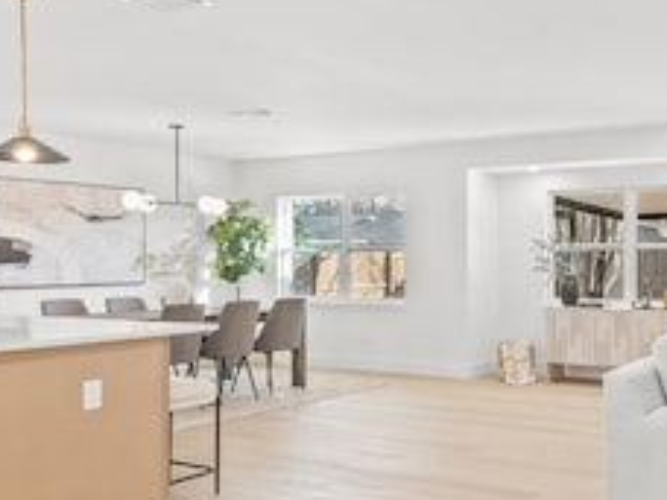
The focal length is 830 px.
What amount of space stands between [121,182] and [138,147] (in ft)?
1.45

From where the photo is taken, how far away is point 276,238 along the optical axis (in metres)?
10.5

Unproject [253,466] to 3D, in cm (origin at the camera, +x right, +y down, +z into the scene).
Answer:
(-42, 128, 518)

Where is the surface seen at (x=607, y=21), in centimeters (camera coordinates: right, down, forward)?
(142, -119, 416)

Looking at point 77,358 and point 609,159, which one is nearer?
point 77,358

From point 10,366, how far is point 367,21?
2.30 metres

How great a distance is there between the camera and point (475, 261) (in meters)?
8.67

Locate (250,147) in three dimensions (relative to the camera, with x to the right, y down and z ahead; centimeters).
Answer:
(-79, -110, 953)

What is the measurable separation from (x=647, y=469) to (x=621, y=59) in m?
2.63

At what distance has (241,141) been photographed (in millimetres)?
9077

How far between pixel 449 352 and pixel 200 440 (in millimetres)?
3445

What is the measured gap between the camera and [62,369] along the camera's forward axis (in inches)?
150

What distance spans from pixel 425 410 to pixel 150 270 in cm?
409

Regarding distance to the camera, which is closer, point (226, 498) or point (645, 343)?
point (226, 498)

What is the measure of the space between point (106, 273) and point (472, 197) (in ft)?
12.5

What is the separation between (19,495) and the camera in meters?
3.65

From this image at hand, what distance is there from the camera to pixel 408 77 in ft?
18.7

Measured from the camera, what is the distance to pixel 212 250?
1042cm

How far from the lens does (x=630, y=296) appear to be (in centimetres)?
805

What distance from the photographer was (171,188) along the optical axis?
998 cm

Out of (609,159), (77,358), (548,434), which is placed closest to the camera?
(77,358)

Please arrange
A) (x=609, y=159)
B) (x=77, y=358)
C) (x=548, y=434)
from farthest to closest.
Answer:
(x=609, y=159)
(x=548, y=434)
(x=77, y=358)
